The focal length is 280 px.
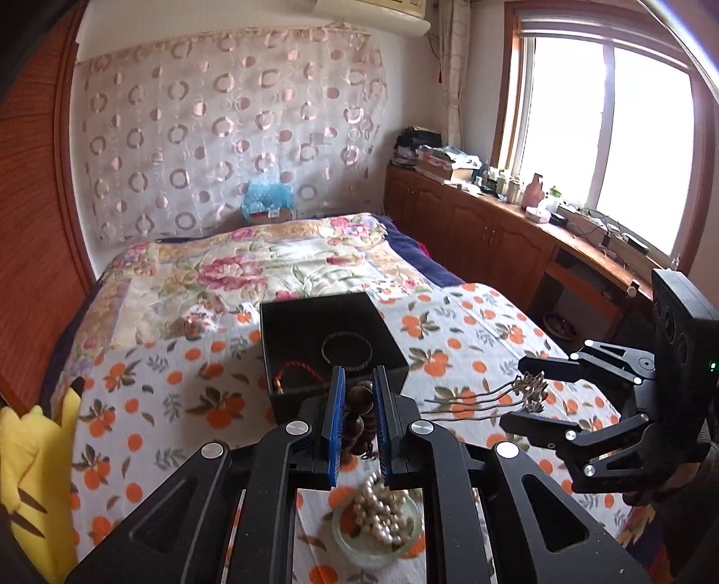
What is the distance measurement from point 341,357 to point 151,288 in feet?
3.104

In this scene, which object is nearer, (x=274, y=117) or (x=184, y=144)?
(x=184, y=144)

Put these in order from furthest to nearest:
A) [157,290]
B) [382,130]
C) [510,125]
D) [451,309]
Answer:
[382,130] → [510,125] → [157,290] → [451,309]

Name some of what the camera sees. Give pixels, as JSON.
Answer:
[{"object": "dark bangle", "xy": [346, 349]}, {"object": "red cord", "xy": [295, 373]}]

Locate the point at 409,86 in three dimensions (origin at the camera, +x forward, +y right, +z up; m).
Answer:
(1.694, 0.405, 1.769)

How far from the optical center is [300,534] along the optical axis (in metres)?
0.159

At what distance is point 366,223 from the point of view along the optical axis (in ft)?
4.640

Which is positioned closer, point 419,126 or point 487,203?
point 487,203

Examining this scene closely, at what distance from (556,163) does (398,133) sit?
4.113 ft

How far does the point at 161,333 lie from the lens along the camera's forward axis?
0.665 metres

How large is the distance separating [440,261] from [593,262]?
105.3 centimetres

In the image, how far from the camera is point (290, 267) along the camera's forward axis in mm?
1031

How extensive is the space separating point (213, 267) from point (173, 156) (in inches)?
43.53

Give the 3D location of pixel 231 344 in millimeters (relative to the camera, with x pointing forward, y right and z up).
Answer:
(315, -158, -48)

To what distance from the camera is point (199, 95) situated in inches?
46.05

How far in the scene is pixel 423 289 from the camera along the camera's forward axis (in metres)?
0.979

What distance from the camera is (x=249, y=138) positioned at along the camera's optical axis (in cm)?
153.7

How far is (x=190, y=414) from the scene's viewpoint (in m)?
0.230
